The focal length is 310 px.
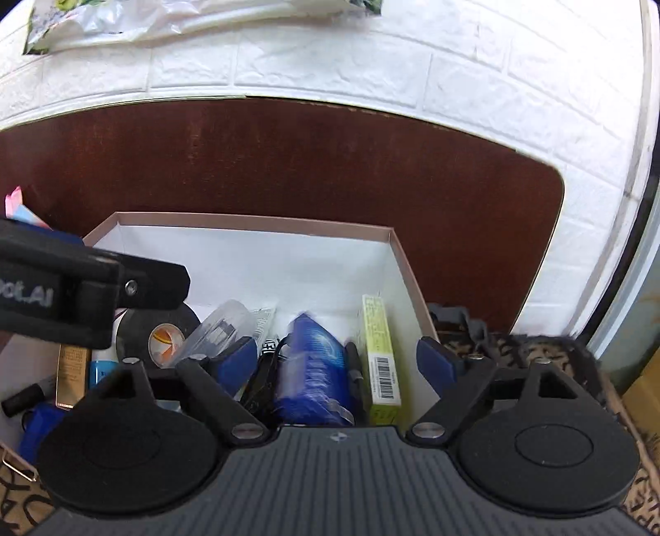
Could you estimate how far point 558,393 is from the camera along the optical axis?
0.068m

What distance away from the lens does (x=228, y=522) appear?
32 millimetres

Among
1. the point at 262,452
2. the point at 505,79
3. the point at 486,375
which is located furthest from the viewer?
the point at 505,79

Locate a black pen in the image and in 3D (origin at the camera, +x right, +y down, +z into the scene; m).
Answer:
[355,371], at (0.012, 0.073, 0.210)

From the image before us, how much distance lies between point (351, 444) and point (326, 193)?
0.252m

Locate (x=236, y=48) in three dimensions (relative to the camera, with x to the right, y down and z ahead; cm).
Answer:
(-10.2, -21.8, 23.7)

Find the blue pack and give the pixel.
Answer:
(314,371)

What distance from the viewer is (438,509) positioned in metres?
0.035

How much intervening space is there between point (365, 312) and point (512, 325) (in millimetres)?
241

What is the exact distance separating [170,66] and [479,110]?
33.5cm

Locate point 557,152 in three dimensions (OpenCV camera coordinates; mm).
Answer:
(284, -150, 306)

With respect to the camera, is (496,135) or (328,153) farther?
(496,135)

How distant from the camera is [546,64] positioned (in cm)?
24.9

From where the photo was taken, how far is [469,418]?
0.206ft

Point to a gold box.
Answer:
(72, 375)

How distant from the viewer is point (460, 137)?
0.851 ft

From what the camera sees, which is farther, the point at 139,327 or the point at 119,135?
the point at 119,135

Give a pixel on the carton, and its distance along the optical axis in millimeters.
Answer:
[382, 355], 219 millimeters

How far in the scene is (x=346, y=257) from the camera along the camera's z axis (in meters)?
0.300

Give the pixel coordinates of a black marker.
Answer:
(25, 398)

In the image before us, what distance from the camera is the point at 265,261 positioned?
0.988 feet

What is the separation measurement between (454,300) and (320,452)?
1.065ft

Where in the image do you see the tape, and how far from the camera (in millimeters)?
(159, 332), 196 millimeters
